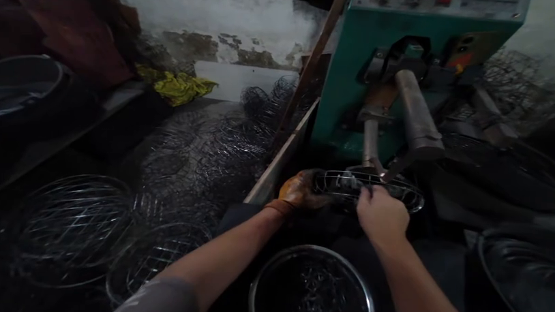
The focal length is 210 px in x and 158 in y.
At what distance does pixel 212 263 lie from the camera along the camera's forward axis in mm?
334

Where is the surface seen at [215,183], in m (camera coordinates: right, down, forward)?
(-0.282, 0.159, 1.036)

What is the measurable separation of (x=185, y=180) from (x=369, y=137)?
93.1cm

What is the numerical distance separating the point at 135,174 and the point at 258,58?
3.766ft

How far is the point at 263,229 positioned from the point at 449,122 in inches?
20.77

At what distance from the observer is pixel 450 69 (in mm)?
457

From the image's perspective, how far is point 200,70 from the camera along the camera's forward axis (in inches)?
56.92

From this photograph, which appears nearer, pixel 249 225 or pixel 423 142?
pixel 423 142

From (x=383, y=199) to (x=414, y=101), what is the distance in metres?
0.232

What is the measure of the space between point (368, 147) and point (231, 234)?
0.414 metres

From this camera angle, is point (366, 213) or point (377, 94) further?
point (377, 94)

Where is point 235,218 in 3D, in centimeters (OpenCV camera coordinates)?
(-10.8, 20.8, 60.8)

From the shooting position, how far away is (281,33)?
105.3 centimetres

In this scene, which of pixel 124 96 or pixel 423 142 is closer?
pixel 423 142

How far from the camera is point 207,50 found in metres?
1.260

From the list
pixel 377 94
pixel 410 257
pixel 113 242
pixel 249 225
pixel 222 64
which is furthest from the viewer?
pixel 222 64

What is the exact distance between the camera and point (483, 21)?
0.367 m

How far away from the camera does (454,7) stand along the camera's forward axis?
367 mm

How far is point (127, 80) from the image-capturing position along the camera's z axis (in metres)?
1.208

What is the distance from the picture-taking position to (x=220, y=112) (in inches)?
59.81

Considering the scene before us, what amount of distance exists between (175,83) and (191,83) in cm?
11.5

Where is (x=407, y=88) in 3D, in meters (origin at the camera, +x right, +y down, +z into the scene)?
(0.258, -0.177, 0.386)

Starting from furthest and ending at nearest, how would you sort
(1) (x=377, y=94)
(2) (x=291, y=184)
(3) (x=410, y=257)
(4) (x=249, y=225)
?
(1) (x=377, y=94), (2) (x=291, y=184), (4) (x=249, y=225), (3) (x=410, y=257)
